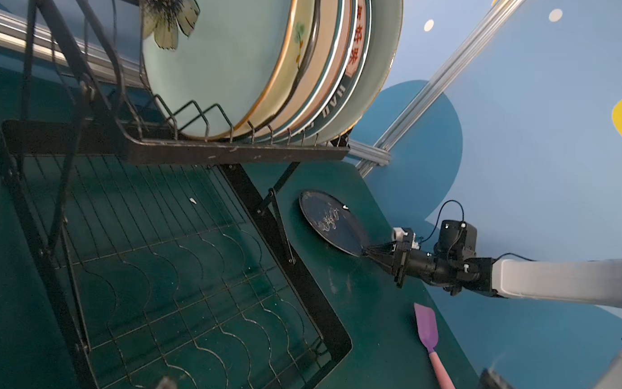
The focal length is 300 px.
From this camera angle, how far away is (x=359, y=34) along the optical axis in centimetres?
28.0

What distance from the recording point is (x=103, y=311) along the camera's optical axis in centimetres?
33.4

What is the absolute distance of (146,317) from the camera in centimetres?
35.3

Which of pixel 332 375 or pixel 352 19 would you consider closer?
pixel 352 19

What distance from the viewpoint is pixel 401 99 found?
35.73 inches

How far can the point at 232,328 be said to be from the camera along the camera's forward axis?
404 mm

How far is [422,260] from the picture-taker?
585 mm

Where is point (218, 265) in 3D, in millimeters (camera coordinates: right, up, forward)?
(-134, -100, 450)

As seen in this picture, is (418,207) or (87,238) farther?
(418,207)

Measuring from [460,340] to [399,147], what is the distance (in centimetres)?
54.7

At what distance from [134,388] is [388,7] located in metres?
0.427

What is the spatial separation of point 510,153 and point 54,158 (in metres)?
0.889

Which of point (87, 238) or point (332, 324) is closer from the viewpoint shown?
point (87, 238)

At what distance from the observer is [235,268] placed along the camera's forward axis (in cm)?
46.5

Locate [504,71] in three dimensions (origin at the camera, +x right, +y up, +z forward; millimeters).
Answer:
(502, 293, 767)

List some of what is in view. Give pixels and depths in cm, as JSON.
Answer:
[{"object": "pink handle", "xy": [433, 347], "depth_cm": 62.1}, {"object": "dark navy plate", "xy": [331, 221], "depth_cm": 68.4}]

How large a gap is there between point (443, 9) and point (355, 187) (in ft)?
1.500

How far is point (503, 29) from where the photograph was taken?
30.59 inches
